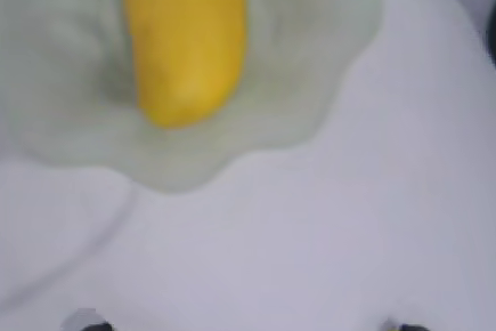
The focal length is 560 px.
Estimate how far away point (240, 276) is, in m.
0.340
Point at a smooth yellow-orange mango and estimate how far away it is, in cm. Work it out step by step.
Pixel: (185, 7)
Edges: (132, 45), (245, 45)
Size in pixels = 245 - 132 = 113 px
True size ~ 5.9 cm
Depth = focal length * true size / size in pixels = 560 * 5.9 / 113 = 29.2 cm
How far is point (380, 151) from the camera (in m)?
0.344
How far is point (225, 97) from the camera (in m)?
0.300
